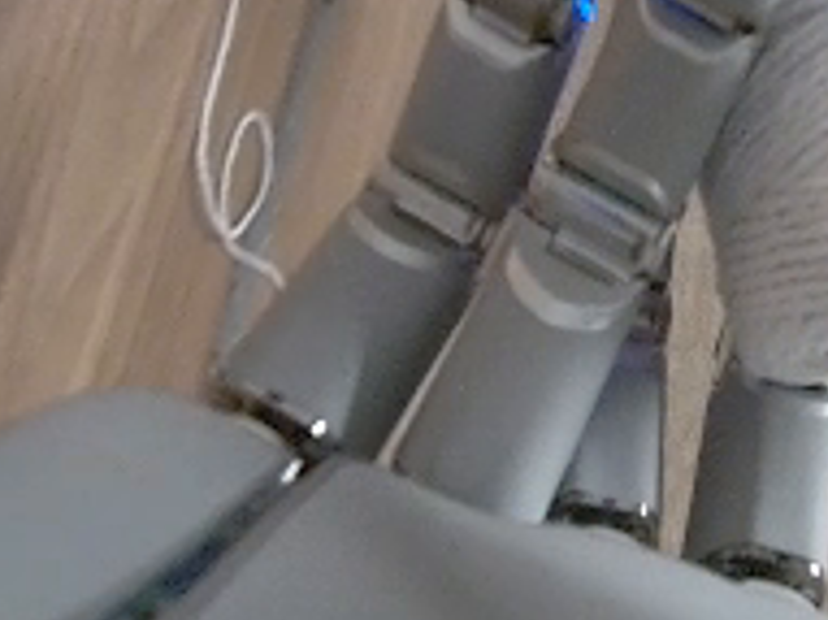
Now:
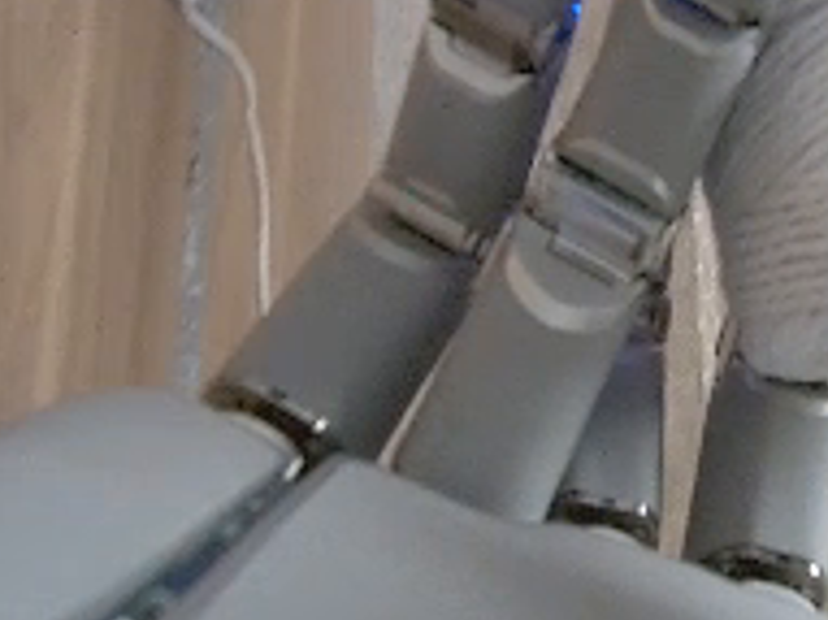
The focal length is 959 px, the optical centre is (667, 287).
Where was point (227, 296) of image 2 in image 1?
hidden
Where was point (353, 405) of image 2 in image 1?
on the gripper
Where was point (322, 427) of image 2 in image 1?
on the gripper
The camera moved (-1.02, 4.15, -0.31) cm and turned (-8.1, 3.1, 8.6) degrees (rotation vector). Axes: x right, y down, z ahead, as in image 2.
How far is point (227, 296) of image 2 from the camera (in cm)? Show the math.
Match in image 1: hidden, so can't triangulate
Estimated depth ≈ 31.1 cm
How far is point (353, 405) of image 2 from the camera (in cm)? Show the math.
Match in image 1: it moves with the camera, so can't triangulate
Estimated depth ≈ 9.5 cm
